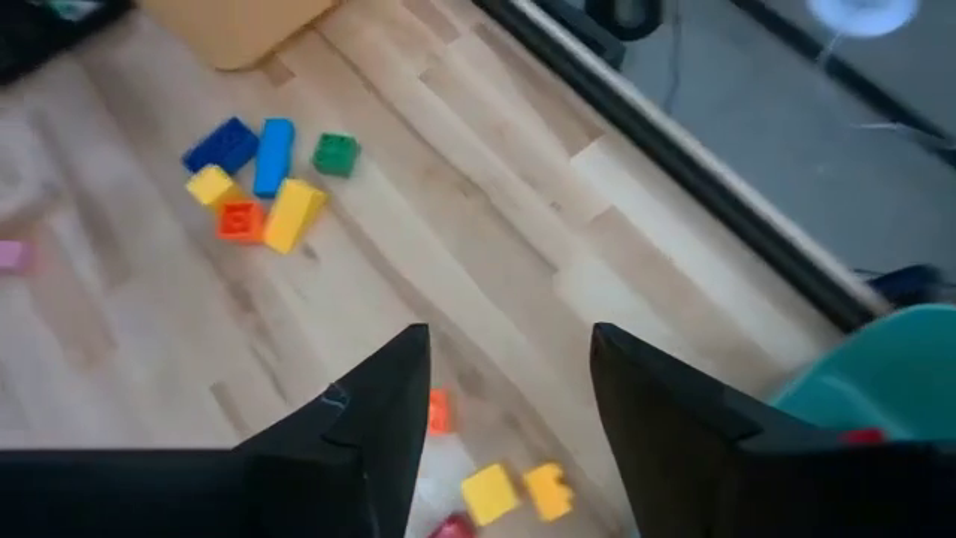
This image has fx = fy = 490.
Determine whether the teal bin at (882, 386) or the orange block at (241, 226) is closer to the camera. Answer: teal bin
